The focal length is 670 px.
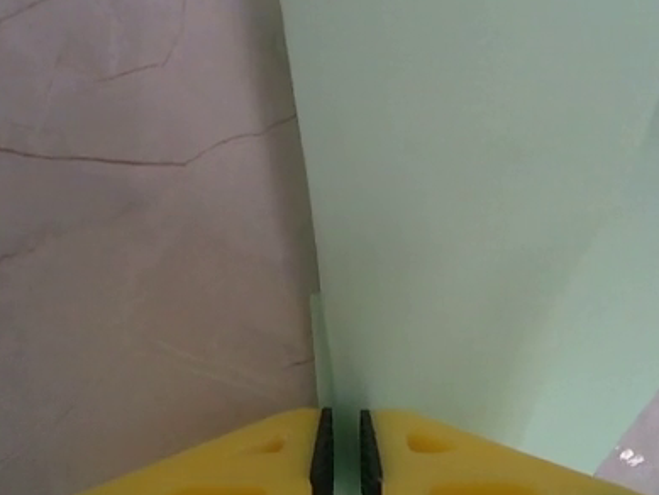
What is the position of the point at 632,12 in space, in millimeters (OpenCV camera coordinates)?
(49, -38, 103)

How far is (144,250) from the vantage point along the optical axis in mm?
81

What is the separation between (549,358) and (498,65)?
0.050 m

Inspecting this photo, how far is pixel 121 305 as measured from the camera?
0.082 meters

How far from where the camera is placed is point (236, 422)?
9.2 centimetres

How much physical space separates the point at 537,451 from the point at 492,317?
0.096ft

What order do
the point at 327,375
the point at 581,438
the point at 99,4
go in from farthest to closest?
1. the point at 581,438
2. the point at 327,375
3. the point at 99,4

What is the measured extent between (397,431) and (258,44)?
5.0cm

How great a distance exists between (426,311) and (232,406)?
0.030 m

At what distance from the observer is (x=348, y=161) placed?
0.088 metres

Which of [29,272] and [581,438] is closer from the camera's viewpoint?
[29,272]

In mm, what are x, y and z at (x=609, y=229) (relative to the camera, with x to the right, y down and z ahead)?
(47, -3, 111)

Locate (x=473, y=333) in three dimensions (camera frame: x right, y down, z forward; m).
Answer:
(0.022, 0.013, 0.103)

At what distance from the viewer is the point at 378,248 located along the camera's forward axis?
0.093 meters

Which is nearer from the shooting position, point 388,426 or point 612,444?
point 388,426

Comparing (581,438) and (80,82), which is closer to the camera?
(80,82)

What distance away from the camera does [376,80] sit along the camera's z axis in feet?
0.286

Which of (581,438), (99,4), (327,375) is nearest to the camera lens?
(99,4)

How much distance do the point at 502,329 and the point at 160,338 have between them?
0.173ft

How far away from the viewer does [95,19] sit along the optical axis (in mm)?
73

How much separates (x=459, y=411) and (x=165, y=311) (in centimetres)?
5.0

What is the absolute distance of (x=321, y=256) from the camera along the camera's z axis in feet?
0.299

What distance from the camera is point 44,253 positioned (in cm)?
7.7
